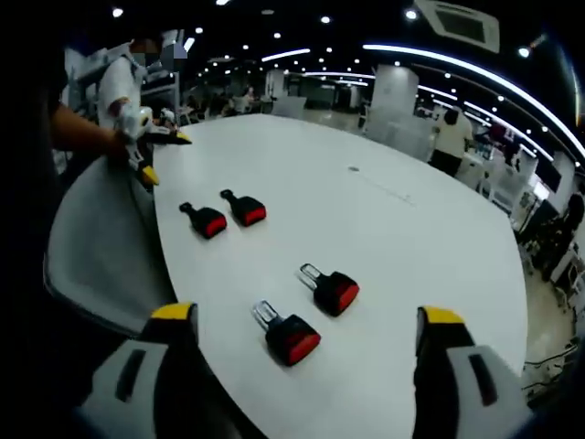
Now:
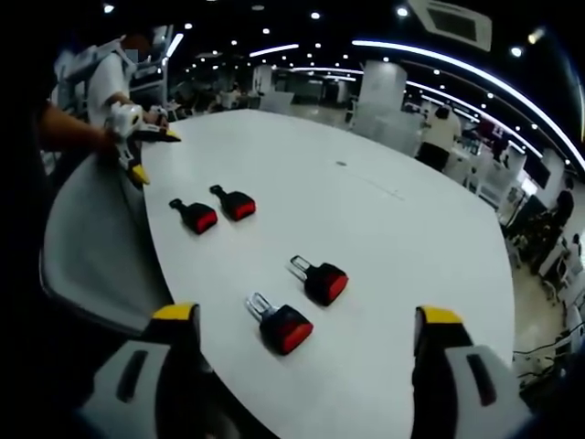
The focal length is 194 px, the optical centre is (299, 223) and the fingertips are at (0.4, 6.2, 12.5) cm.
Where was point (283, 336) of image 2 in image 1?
[290, 347]
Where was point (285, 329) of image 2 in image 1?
[292, 339]
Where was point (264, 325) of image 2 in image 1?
[271, 334]
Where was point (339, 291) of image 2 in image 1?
[349, 301]
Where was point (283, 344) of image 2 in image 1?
[290, 355]
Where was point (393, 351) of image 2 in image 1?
[399, 361]
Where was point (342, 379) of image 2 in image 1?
[348, 390]
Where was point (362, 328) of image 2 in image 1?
[371, 339]
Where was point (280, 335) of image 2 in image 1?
[286, 345]
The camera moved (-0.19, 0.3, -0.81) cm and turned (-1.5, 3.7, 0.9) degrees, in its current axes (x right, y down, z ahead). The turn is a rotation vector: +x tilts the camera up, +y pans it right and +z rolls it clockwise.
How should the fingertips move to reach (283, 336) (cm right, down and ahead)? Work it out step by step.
Same point in image 1: (290, 347)
Lens distortion: too large to triangulate
Estimated depth ≈ 18.0 cm
Right of the camera ≈ -1.6 cm
Down from the camera ≈ 12.0 cm
Offset = (right, down, depth) - fingertips = (-1.6, 12.0, 18.0) - (0.4, 6.2, 12.5) = (-2.0, 5.8, 5.5) cm
Would closing now pinch that exact spot? no
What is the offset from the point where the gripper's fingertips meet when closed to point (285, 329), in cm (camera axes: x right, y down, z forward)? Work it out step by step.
Same point in image 1: (292, 339)
Lens distortion: too large to triangulate
Estimated depth ≈ 18.5 cm
Right of the camera ≈ -1.4 cm
Down from the camera ≈ 11.4 cm
Offset = (right, down, depth) - fingertips = (-1.4, 11.4, 18.5) - (0.4, 6.2, 12.5) = (-1.8, 5.2, 6.0) cm
Would closing now pinch that exact spot? no
